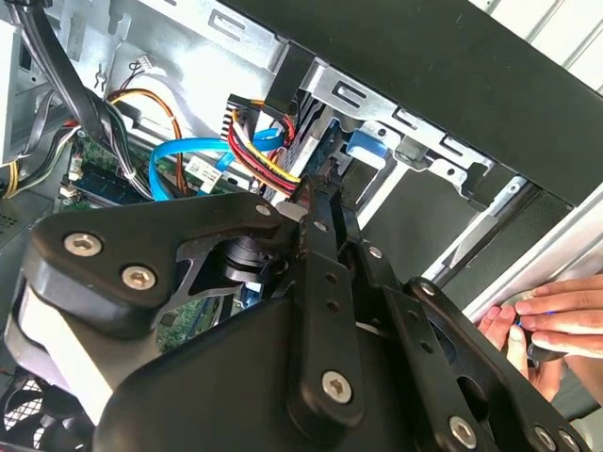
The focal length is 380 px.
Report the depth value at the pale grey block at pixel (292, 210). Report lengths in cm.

12.9 centimetres or so.

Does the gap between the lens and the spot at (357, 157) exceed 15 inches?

no

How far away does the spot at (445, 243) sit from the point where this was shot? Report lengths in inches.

Approximately 7.4 inches.

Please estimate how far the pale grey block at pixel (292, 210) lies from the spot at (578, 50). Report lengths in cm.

That's roughly 29.2 centimetres.

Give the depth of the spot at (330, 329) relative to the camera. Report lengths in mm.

Its depth is about 74 millimetres.

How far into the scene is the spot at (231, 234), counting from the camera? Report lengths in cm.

I'd estimate 9.9 centimetres.

